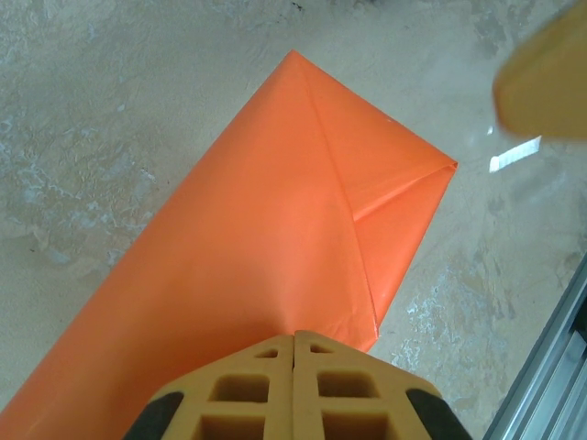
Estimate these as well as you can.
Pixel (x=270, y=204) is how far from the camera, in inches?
around 3.8 inches
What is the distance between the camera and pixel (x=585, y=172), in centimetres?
around 39.9 centimetres
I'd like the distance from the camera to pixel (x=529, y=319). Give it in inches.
around 13.4 inches
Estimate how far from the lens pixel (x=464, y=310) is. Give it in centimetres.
around 31.1 centimetres
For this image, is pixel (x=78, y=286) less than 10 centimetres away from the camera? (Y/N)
N
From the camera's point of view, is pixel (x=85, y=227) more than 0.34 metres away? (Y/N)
N
